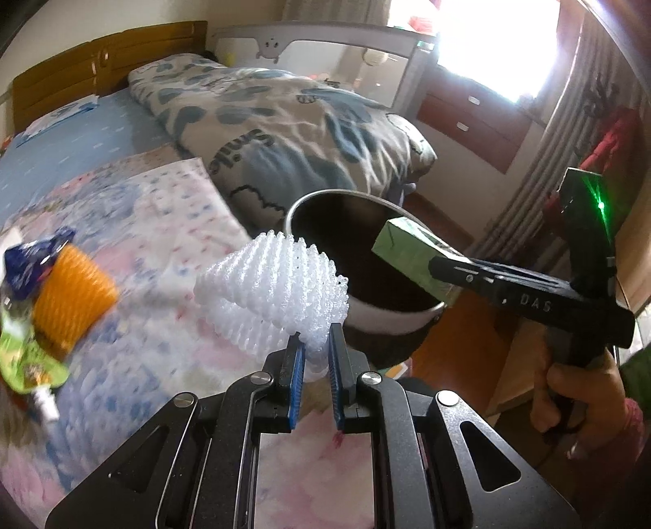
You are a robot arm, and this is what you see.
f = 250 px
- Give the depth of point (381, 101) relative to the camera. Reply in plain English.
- The distance from the camera to point (381, 101) comes out to 75.6 cm.
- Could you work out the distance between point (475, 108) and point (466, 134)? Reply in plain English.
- The straight-line distance between point (475, 108) and point (466, 134) is 18.4 cm.
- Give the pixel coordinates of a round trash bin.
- (411, 326)
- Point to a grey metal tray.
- The camera can't see the grey metal tray from here.
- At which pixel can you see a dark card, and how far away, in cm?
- I don't see any dark card in this image.
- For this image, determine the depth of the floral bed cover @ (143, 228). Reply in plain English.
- The floral bed cover @ (143, 228) has a depth from the camera of 24.0 cm.
